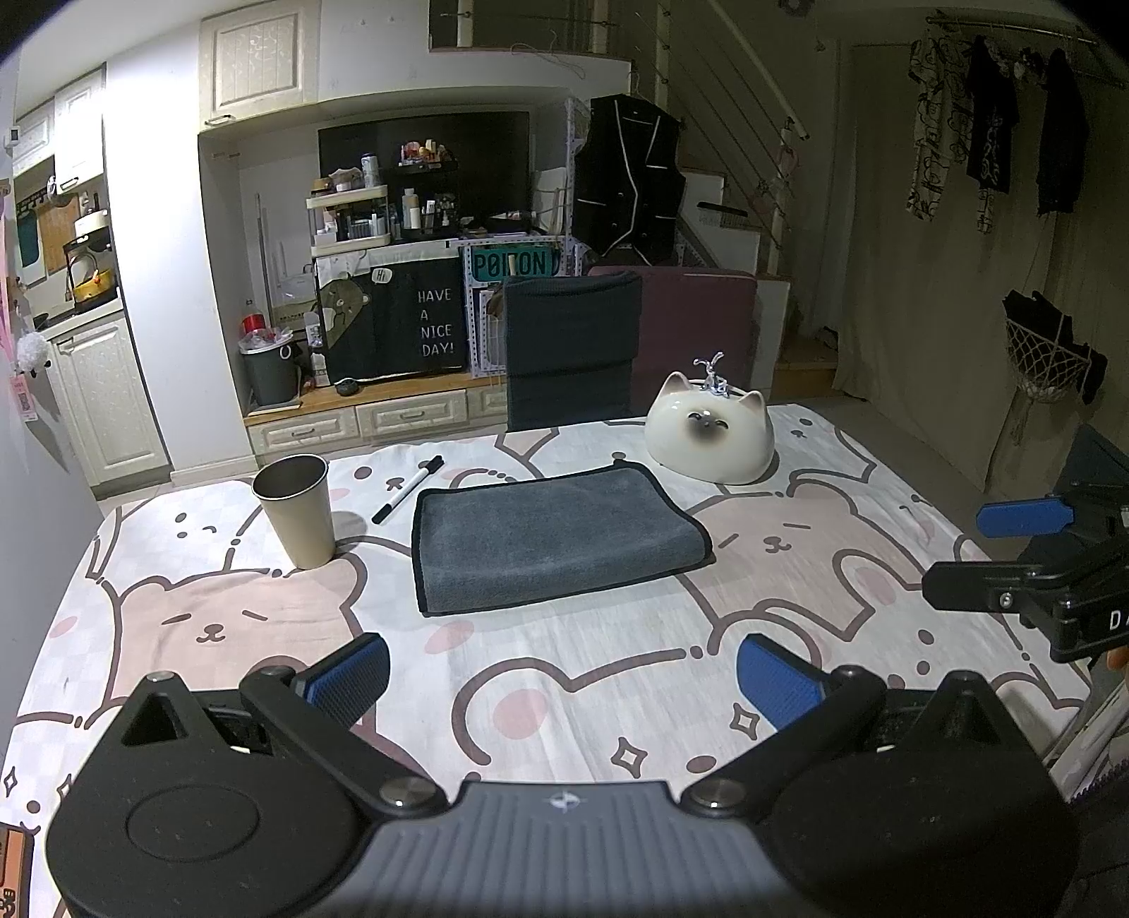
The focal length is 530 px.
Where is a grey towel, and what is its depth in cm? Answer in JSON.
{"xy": [492, 546], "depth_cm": 54.2}
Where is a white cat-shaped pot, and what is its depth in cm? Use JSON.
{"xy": [711, 431], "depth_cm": 63.1}
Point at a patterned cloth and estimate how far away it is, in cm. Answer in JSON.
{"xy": [613, 683], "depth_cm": 42.3}
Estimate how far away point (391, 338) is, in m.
2.045
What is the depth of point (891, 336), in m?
2.435
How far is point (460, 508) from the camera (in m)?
0.599
